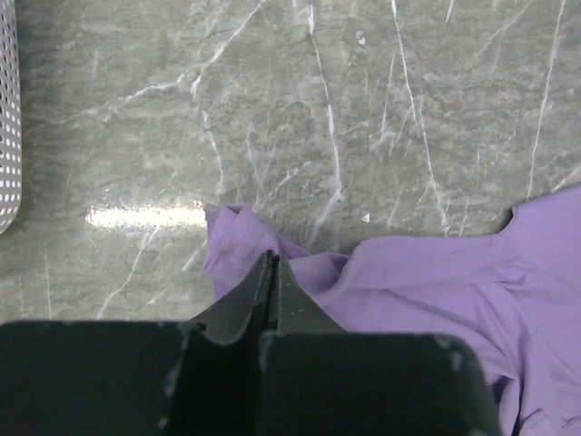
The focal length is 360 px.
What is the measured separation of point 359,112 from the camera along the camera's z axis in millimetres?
387

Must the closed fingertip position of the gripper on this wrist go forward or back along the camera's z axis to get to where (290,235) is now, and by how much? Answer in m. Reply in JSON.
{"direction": "forward", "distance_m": 0.218}

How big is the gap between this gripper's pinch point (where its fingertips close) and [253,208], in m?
0.216

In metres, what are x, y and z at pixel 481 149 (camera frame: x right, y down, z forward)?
(0.225, -0.083, 0.412)

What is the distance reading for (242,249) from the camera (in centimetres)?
35.5

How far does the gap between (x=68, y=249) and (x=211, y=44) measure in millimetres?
244

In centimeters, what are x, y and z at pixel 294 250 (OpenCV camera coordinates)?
(0.5, 3.0, 36.2)

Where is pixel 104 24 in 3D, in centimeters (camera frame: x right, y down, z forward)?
(-18.0, -19.0, 34.2)

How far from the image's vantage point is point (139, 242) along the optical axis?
1.118 ft

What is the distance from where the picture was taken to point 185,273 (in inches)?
13.67

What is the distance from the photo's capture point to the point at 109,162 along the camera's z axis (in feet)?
1.111

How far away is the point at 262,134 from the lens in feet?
1.202

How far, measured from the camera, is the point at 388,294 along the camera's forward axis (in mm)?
377

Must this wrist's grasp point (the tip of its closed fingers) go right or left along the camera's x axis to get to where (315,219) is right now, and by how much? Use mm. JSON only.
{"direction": "right", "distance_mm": 33}

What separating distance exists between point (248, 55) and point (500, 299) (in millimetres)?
380

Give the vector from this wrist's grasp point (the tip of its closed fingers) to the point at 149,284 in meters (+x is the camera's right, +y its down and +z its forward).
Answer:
(-0.129, 0.044, 0.192)

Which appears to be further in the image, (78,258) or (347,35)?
(347,35)

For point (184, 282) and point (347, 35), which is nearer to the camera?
point (184, 282)

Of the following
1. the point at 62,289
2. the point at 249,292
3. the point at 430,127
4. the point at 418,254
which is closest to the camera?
the point at 249,292

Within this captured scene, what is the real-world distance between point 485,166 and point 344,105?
0.182 m

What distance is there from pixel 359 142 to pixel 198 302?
0.777 feet

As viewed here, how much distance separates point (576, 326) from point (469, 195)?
0.210m

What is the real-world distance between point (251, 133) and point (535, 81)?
0.355m

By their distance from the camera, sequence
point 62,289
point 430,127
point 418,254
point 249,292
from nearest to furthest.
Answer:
1. point 249,292
2. point 62,289
3. point 418,254
4. point 430,127

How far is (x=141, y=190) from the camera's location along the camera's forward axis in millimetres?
343

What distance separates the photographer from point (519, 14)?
1.406 ft

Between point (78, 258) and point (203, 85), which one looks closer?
point (78, 258)
